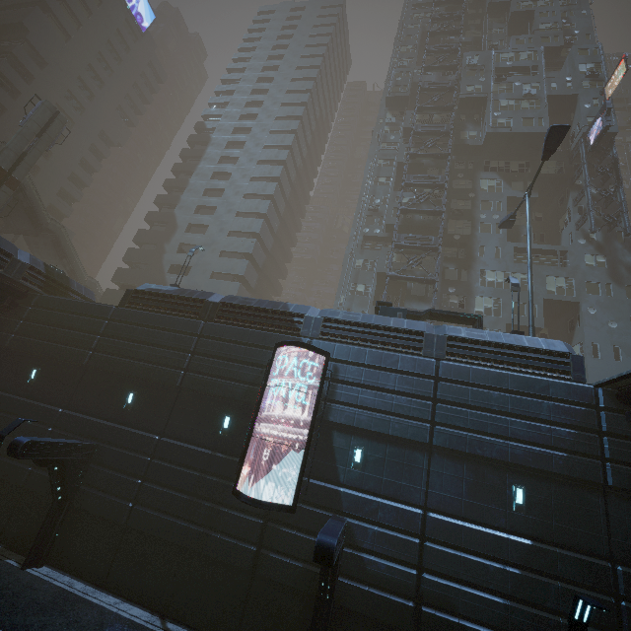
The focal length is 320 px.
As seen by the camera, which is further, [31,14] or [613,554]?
[31,14]

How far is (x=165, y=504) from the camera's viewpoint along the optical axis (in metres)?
13.5

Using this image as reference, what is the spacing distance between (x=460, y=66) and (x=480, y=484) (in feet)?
177

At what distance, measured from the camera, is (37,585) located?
39.7ft

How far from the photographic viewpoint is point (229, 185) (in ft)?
138

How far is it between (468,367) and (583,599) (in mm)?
8207

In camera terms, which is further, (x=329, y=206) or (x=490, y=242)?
(x=329, y=206)

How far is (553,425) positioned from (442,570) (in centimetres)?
693

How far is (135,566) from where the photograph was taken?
13.0m

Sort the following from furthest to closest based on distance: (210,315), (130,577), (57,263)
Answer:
1. (57,263)
2. (210,315)
3. (130,577)

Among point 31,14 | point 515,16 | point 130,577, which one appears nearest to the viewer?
point 130,577

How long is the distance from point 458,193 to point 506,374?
92.5 feet

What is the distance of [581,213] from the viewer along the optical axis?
31.8 meters

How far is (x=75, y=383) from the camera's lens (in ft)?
56.0

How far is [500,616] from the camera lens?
10359mm

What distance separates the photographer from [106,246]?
76.0 metres

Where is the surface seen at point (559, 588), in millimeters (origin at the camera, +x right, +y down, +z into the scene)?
(8043, 8985, 10398)

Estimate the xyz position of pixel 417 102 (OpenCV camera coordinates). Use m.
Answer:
(12.45, -26.05, 38.50)

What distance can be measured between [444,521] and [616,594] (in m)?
5.45

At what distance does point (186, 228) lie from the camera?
4016 cm

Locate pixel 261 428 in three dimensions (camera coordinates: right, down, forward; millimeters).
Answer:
(-2451, 5149, 14391)

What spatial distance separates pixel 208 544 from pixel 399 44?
64723 mm

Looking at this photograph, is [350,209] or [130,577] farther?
[350,209]
